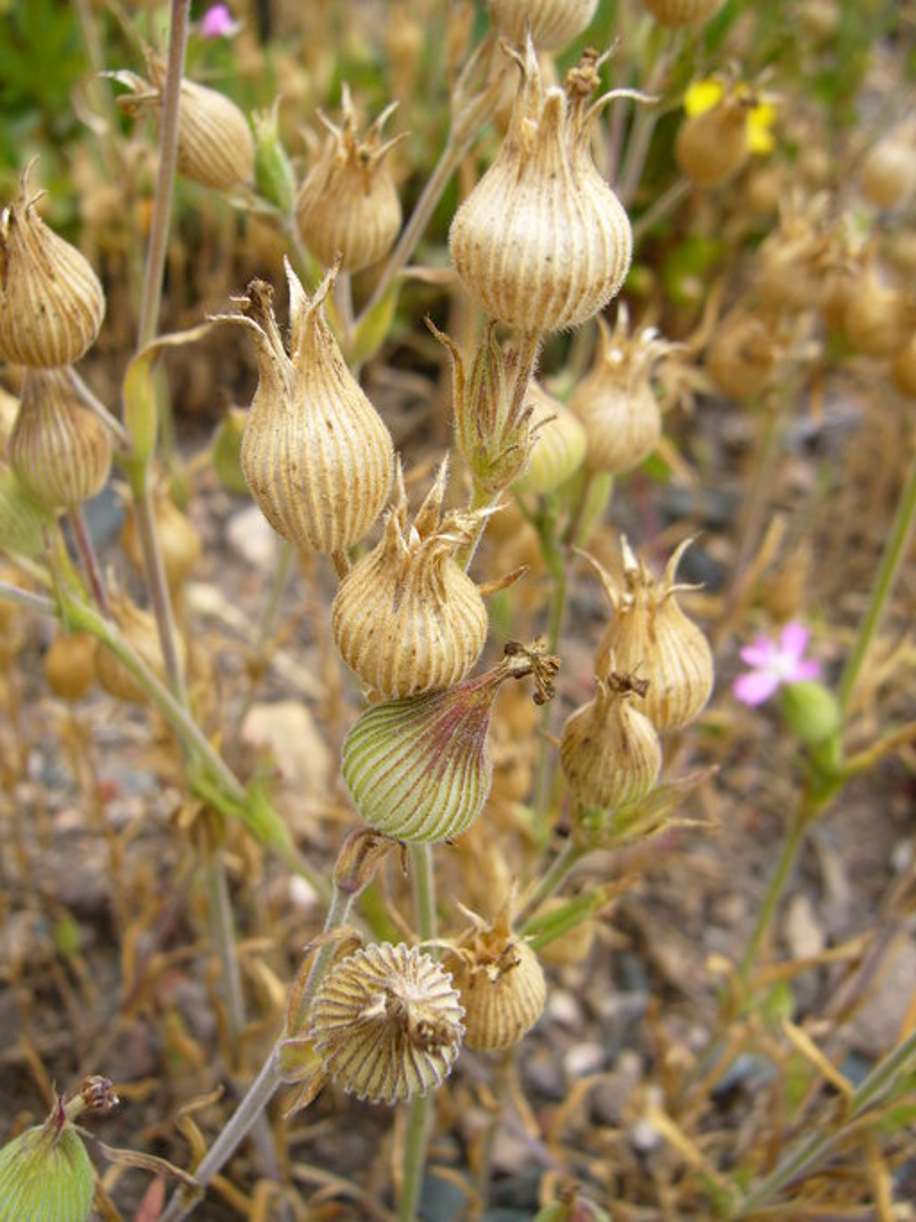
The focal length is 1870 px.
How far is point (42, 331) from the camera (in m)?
0.114
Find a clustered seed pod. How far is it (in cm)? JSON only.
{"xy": [542, 213], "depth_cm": 9.9}
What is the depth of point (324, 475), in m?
0.102
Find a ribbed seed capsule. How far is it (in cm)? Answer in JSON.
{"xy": [310, 428], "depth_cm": 10.1}
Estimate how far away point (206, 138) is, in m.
0.130
